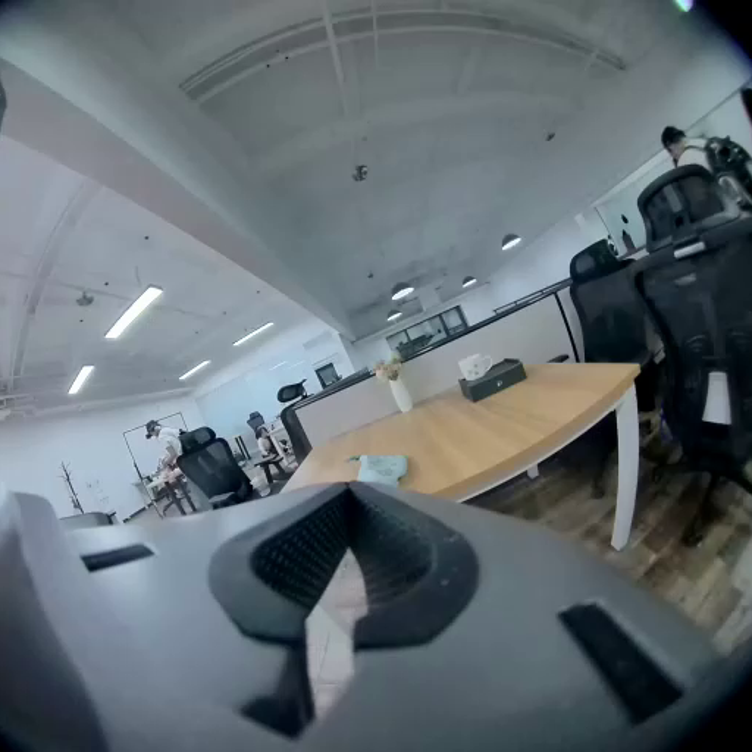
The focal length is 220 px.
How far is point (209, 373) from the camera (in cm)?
560.0
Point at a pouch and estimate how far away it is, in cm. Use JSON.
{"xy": [382, 467], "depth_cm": 57.7}
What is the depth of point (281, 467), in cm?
177.8
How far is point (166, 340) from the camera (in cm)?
427.0
